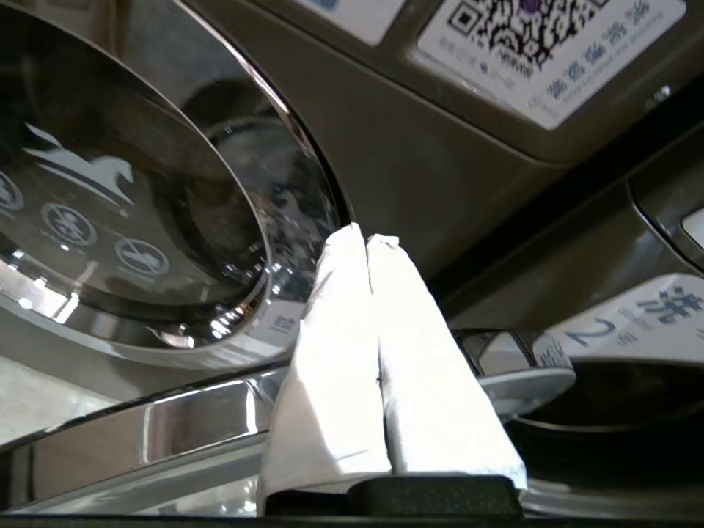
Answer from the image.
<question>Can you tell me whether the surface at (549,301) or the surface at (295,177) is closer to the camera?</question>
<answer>The surface at (295,177)</answer>
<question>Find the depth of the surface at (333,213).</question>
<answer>36.9 cm</answer>
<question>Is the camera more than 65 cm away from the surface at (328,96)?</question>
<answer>No</answer>
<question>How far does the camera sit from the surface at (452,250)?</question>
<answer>39.5 cm</answer>
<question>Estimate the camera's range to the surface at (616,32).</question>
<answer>23.7 cm</answer>
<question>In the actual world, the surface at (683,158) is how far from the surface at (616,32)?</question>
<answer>12.9 cm</answer>
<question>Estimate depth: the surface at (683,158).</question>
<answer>32.2 cm</answer>
